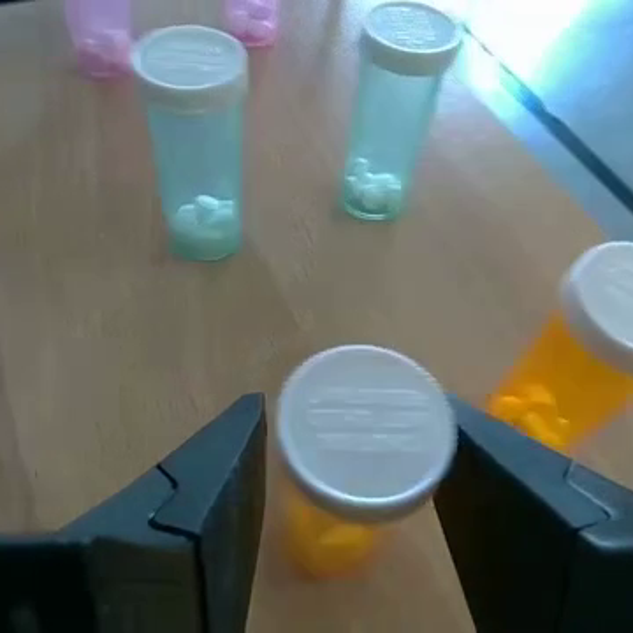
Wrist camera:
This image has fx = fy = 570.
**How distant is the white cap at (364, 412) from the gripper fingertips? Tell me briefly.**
About 2.4 cm.

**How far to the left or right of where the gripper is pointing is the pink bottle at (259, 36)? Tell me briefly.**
About 2.8 cm left, I think.

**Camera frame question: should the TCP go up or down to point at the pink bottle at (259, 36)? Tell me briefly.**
Needs to go up.

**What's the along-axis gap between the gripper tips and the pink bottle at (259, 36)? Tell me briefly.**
16.6 cm from the fingertips.

